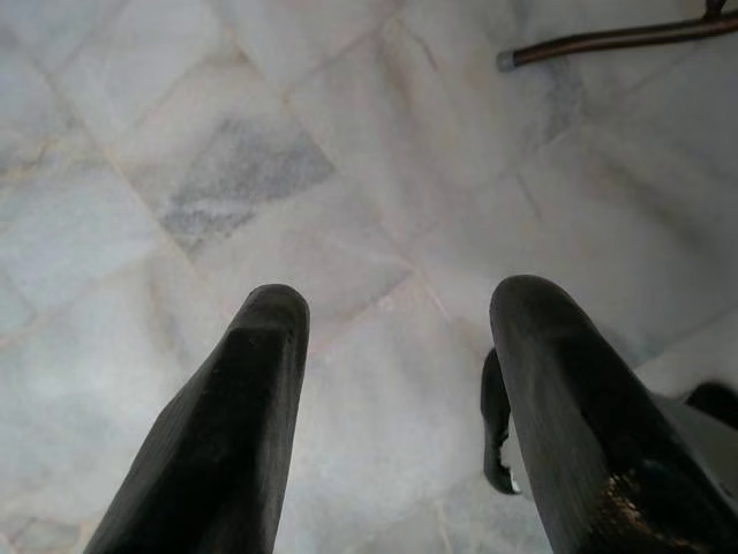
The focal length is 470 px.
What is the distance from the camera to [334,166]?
0.651 metres

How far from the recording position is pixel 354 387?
63.9 centimetres

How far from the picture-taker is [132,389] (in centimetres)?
66.3

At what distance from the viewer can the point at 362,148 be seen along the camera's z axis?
65.0 cm

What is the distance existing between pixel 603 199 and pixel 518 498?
0.415 m

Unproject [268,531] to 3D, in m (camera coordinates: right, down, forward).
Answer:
(-0.014, 0.035, 0.064)

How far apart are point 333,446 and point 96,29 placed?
687 mm

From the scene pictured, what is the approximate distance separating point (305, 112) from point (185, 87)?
0.178 meters

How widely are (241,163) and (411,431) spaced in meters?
0.436

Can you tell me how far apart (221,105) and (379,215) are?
0.274m

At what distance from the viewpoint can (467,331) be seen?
24.87 inches

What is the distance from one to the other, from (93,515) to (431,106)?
742mm

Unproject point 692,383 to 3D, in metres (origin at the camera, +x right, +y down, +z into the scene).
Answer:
(0.422, 0.140, 0.610)

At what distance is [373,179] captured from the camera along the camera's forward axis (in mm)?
647

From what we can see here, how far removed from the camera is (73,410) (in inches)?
26.31

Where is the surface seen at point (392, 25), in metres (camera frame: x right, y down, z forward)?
(0.031, -0.351, 0.655)

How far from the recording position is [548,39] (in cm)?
64.1

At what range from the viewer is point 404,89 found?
650 mm
